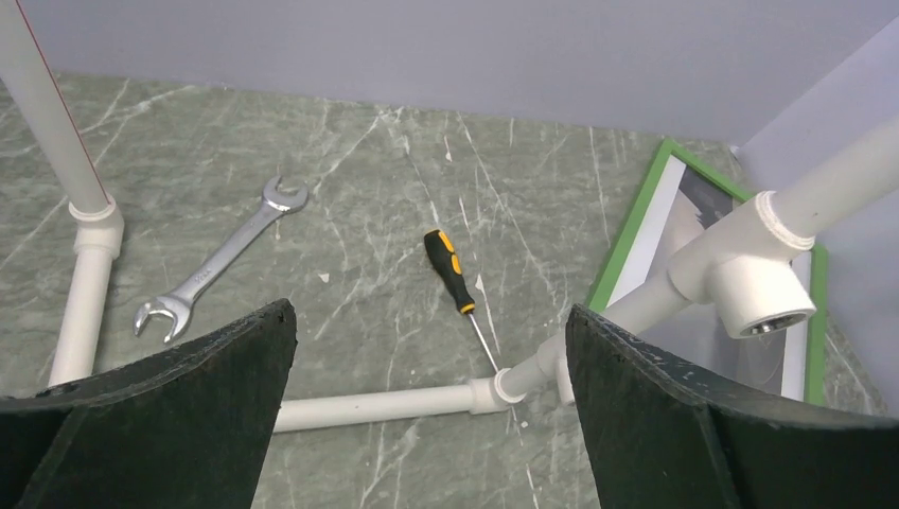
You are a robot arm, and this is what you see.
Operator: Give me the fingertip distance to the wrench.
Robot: 37.8 centimetres
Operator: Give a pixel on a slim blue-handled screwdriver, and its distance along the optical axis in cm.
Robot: No slim blue-handled screwdriver in view, so I can't say.
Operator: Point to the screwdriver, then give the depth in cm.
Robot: (x=451, y=273), 51.1 centimetres
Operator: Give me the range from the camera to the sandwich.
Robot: I don't see the sandwich anywhere in the frame.
